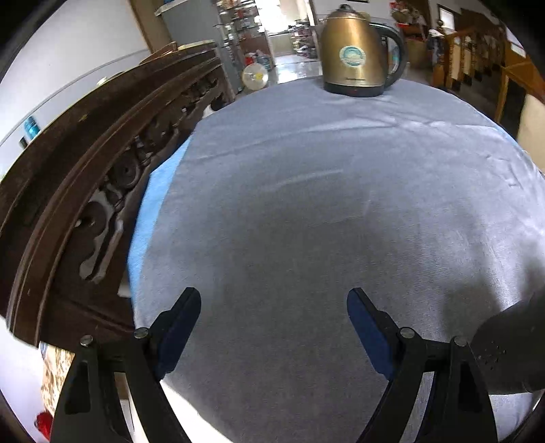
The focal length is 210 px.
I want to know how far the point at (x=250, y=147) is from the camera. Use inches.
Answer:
Depth: 12.0 in.
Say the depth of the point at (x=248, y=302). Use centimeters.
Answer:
Roughly 17.0 cm.
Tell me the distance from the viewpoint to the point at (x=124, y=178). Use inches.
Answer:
I'd say 10.2 in.
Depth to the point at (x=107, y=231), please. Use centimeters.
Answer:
Around 22.6 cm.
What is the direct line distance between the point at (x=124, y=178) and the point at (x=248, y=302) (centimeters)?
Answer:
My estimate is 27.1 cm.
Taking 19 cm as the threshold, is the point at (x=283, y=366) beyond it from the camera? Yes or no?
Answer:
No.
